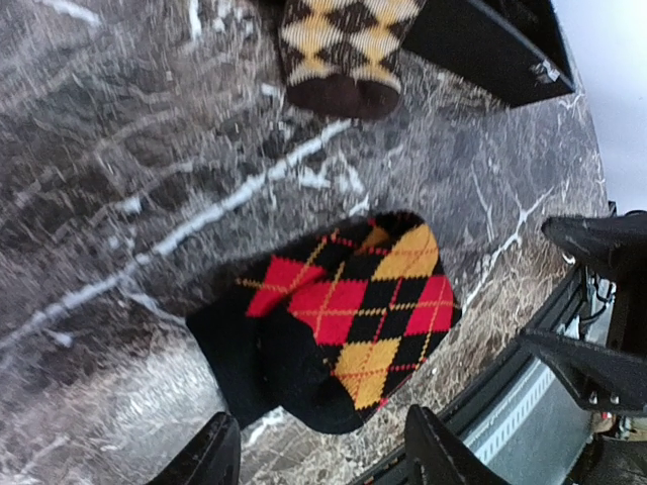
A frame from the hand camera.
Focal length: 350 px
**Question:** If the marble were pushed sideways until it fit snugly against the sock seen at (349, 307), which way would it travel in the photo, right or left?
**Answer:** Right.

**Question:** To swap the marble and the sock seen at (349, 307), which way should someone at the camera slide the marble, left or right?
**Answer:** Right.

